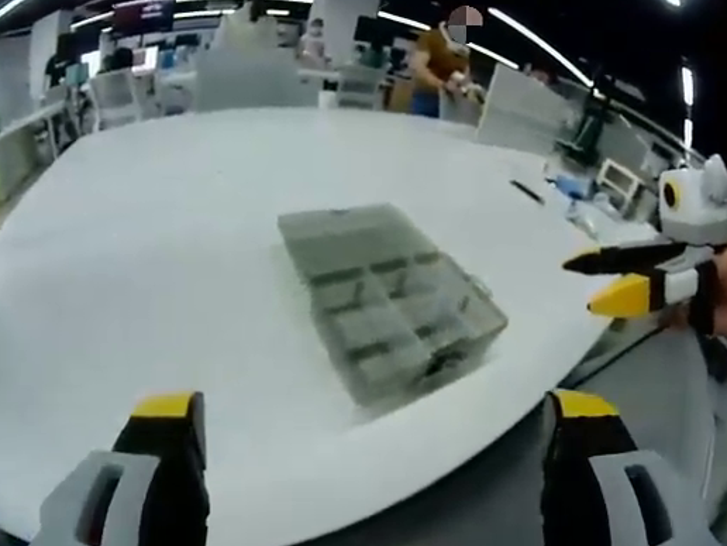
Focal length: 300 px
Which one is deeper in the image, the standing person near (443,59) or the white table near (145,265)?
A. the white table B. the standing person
B.
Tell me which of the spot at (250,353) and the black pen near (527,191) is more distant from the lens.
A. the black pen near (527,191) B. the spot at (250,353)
A.
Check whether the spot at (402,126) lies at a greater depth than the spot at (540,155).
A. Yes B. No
B.
